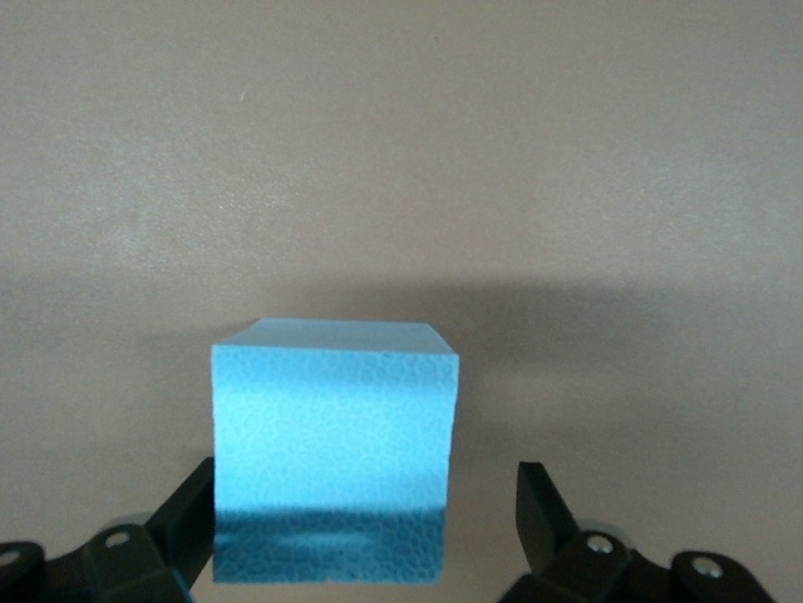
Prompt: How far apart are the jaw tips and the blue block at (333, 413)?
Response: 2.5 in

